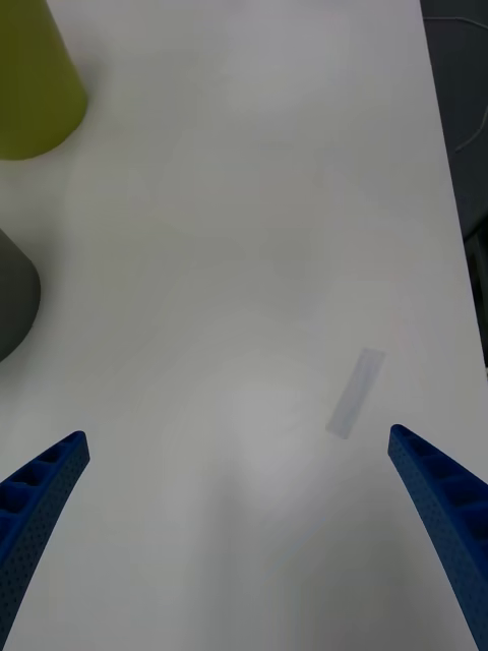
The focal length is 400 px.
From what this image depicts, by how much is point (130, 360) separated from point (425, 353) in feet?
0.878

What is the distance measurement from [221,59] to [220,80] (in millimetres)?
40

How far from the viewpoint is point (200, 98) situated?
1.620ft

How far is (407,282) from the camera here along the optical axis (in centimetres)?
37.2

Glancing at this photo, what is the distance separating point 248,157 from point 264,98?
92mm

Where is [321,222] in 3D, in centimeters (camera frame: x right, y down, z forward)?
(8.1, -10.7, 40.7)

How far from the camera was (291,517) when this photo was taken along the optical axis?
31.4 centimetres

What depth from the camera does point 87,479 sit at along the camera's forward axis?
346 millimetres

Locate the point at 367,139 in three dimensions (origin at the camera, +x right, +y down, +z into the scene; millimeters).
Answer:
(138, -207, 437)

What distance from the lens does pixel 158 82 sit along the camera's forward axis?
0.515 metres

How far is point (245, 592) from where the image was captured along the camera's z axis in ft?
0.984

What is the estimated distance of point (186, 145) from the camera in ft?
1.537

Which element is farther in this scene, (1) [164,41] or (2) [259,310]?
(1) [164,41]

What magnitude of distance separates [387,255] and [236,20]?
40.8 centimetres

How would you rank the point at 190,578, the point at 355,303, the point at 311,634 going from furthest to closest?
the point at 355,303
the point at 190,578
the point at 311,634

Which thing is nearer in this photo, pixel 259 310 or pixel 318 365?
pixel 318 365

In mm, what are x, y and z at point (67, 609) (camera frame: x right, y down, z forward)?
(-138, 222, 312)

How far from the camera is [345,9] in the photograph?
1.697ft

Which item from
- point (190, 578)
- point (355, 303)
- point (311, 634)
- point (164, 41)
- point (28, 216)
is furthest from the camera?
point (164, 41)

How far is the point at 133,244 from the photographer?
428mm

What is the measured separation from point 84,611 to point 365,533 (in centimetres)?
22.7

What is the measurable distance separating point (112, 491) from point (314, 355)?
0.211 metres

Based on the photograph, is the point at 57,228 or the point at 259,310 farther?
the point at 57,228
